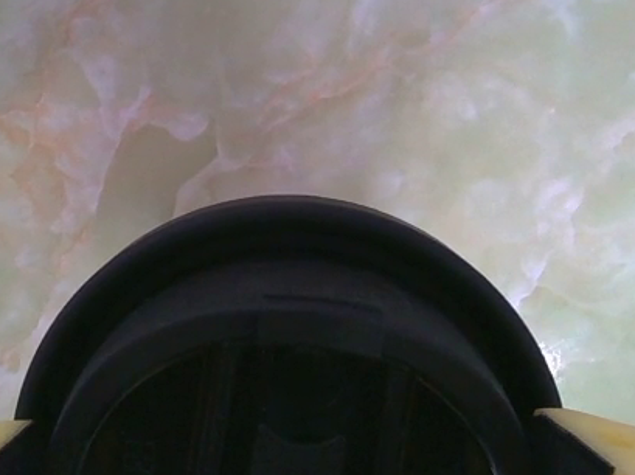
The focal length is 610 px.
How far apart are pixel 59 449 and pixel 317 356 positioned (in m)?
0.04

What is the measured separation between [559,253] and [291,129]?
99mm

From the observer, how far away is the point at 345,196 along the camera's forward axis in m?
0.20

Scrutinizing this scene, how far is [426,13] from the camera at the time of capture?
195 millimetres

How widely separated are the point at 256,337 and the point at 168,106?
13.5 centimetres

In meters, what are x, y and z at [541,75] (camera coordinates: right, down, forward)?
(0.073, -0.053, 0.200)

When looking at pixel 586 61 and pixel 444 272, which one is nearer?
pixel 444 272

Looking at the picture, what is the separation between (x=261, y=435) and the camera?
87mm

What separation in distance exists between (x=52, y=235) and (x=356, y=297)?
14.9 cm

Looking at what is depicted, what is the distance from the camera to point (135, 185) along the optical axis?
0.20m

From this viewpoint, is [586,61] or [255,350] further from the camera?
[586,61]

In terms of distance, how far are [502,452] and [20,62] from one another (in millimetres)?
183

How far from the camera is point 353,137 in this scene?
0.20 meters

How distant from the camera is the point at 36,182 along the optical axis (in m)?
0.20

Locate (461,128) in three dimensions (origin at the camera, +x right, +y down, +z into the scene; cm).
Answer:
(4.7, -3.6, 20.1)

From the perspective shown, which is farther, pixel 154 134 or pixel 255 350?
pixel 154 134

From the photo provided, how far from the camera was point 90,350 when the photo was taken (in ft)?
0.32

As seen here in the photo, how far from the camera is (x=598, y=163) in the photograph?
20.5 cm

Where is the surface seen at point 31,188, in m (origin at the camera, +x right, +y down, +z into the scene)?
(-0.096, -0.016, 0.196)

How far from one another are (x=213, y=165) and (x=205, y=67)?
3.2 cm

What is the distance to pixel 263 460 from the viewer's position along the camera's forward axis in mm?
87
